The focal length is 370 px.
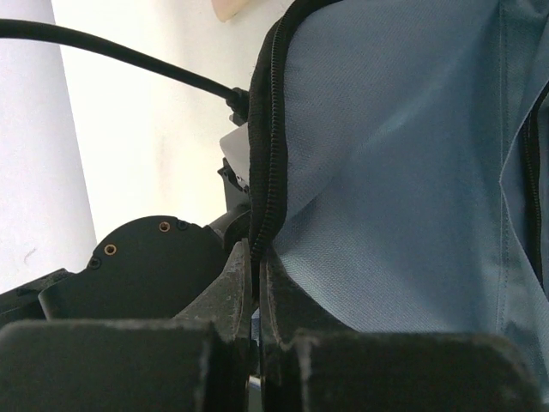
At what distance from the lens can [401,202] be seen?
0.183 metres

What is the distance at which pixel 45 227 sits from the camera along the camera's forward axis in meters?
0.770

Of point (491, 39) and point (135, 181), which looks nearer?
point (491, 39)

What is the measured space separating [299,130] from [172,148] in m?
0.433

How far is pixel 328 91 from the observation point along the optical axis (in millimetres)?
155

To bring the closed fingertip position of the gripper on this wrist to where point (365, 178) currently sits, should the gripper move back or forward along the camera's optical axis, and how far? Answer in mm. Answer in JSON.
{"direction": "forward", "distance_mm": 24}

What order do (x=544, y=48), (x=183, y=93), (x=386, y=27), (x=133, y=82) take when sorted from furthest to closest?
(x=133, y=82)
(x=183, y=93)
(x=544, y=48)
(x=386, y=27)

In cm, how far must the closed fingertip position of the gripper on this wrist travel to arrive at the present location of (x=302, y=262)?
2.3

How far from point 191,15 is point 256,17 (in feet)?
0.381

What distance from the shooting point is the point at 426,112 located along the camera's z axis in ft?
0.602

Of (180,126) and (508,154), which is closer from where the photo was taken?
(508,154)

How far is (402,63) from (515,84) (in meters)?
0.069

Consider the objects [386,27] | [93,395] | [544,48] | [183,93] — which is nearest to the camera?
[93,395]

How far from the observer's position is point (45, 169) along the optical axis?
0.768 m

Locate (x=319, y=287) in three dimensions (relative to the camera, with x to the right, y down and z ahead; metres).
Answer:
(0.019, 0.036, 0.162)

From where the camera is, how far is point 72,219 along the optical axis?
81.2 centimetres

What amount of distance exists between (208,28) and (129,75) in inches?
8.04

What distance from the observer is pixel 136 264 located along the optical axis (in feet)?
0.473

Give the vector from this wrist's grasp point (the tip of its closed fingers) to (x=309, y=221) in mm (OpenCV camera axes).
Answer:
(22, -10, 14)

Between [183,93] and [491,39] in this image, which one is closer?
[491,39]

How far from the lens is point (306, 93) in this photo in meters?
0.151

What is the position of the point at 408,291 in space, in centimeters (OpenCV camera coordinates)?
(6.6, 4.2, 18.3)

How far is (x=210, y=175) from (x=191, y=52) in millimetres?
163

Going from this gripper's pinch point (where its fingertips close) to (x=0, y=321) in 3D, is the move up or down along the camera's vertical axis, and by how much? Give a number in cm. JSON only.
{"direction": "down", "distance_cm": 3.8}

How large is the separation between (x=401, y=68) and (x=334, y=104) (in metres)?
0.040

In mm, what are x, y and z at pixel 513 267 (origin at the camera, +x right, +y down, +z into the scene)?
(126, 32, 198)

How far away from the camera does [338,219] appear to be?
0.169 metres
